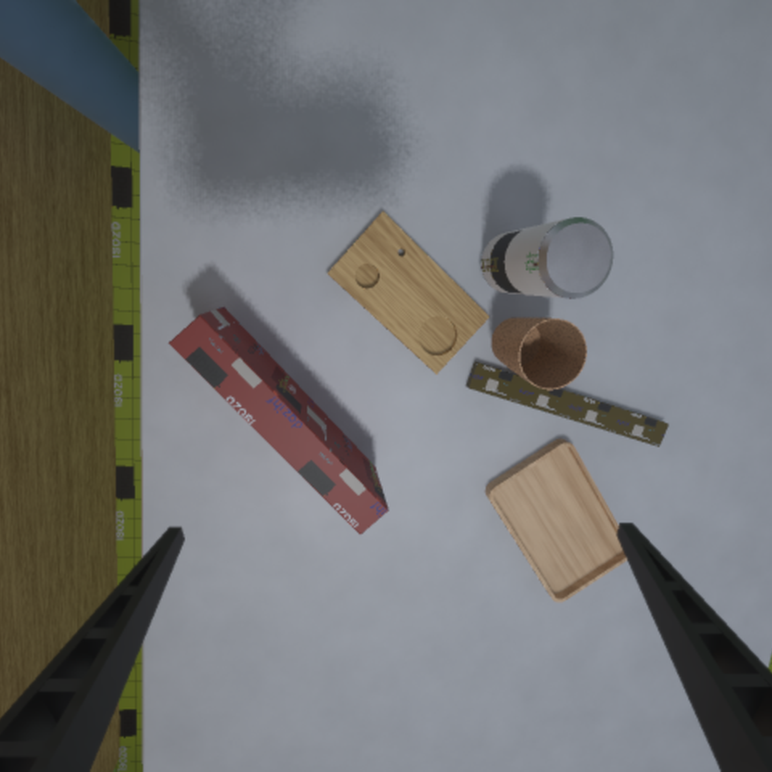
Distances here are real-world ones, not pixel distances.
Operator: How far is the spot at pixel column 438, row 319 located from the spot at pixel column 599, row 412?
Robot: 0.182 m
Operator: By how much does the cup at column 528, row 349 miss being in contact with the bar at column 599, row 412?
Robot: 0.005 m
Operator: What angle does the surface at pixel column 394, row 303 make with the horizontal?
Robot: 0 degrees
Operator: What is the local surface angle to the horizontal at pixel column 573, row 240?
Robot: 0 degrees
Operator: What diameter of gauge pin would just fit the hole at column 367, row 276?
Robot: 0.021 m
